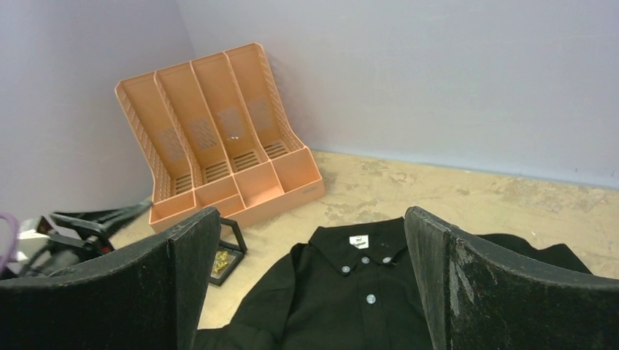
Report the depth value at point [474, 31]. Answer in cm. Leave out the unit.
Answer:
51.8
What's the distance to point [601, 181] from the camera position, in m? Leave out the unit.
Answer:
0.537
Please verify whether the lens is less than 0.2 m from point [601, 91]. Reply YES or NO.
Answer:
NO.
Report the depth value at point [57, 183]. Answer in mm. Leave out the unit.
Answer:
672
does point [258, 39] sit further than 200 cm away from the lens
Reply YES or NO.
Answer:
NO.
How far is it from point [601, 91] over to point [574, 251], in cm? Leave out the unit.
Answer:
24.8
